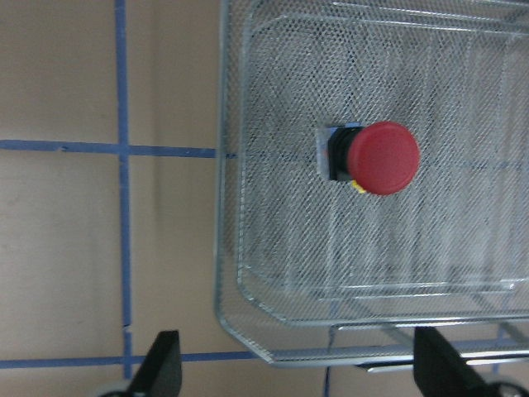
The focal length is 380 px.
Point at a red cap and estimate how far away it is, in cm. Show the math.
Location: (384, 155)
Edges: (358, 184), (409, 132)
Size in the image = sqrt((409 - 358)^2 + (184 - 132)^2) = 73 px
Actual size: about 3.7 cm
Distance from the camera = focal length * actual size / size in the image = 380 * 3.7 / 73 = 19.3 cm
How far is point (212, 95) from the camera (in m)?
0.40
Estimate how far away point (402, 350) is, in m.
0.27
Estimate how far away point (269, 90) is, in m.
0.40
